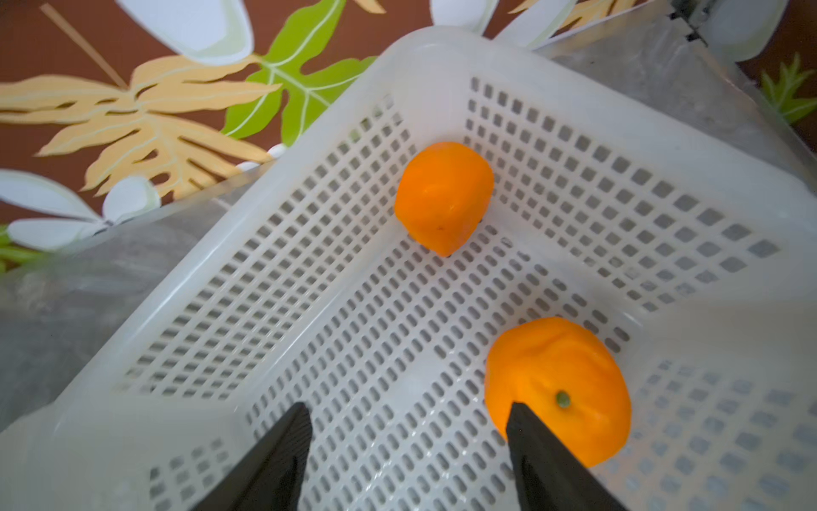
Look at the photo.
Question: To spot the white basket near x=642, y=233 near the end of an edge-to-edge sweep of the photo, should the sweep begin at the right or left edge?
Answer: left

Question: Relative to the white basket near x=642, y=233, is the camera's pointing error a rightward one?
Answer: no

